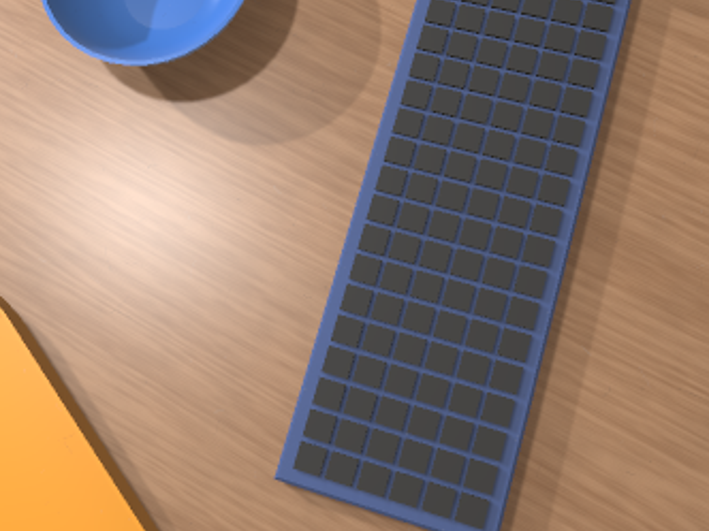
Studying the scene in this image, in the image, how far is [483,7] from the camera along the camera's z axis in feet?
1.886

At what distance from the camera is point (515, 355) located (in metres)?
0.536

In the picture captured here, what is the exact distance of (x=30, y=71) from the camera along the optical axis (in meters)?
0.616

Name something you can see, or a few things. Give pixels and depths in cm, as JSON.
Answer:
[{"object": "keyboard", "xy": [473, 190], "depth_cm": 55.4}]

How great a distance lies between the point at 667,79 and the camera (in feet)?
1.868

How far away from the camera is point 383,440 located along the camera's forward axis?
21.10 inches

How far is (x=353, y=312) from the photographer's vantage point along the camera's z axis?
0.549 meters

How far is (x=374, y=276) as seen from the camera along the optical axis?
1.809 feet

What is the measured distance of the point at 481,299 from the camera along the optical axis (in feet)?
1.781
